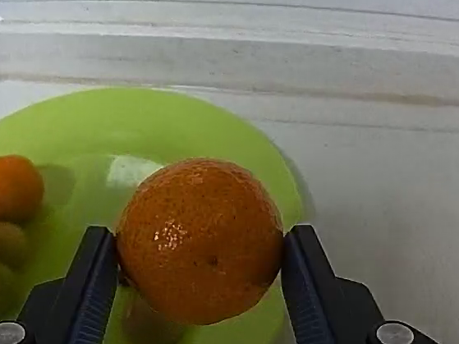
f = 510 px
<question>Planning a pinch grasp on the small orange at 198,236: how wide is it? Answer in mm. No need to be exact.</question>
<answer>roughly 38 mm</answer>
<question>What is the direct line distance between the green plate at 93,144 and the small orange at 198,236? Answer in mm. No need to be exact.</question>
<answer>roughly 217 mm</answer>
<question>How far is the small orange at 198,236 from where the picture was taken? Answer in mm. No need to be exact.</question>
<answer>roughly 109 mm</answer>
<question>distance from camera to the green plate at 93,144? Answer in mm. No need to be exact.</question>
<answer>roughly 316 mm</answer>
